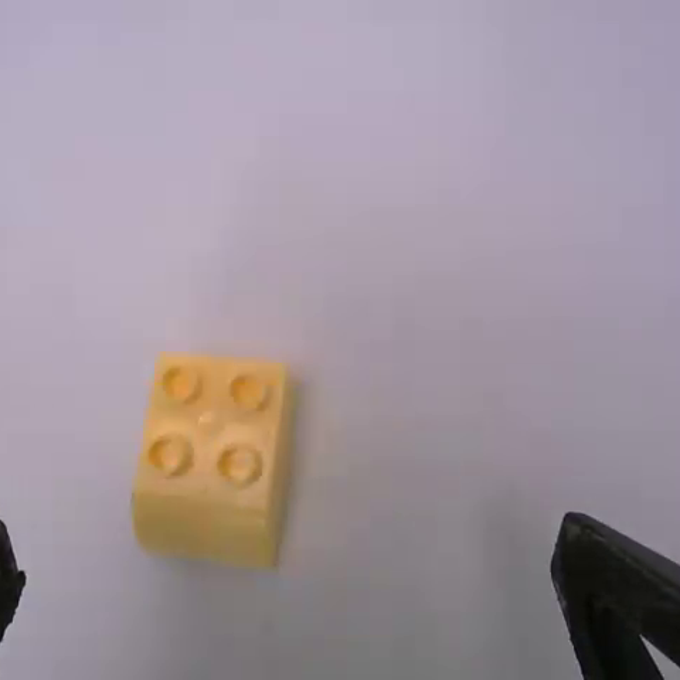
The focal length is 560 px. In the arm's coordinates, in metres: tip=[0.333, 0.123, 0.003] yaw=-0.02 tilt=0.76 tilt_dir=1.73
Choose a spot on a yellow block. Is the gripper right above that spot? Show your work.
Yellow block: at (208, 499)
Going straight down, the gripper lands at: (314, 538)
Offset right in the image ≈ -0.021 m
Offset up in the image ≈ 0.009 m
Image right, in the arm's axes = (cos(yaw), sin(yaw)) = (cos(-0.02), sin(-0.02)) = (1.000, -0.020)
Image up, in the arm's axes = (-sin(yaw), cos(yaw)) = (0.020, 1.000)
Move = offset right × image right + offset up × image up = -0.021 × (1.000, -0.020) + 0.009 × (0.020, 1.000) = (-0.021, 0.009) m
Goal = tip + move = (0.333, 0.123) + (-0.021, 0.009) = (0.312, 0.132) m
Distance to move = √((-0.021)² + 0.009²) = 0.023 m
Lined up (within 0.02 m)? 0.023 ≥ 0.02, so no
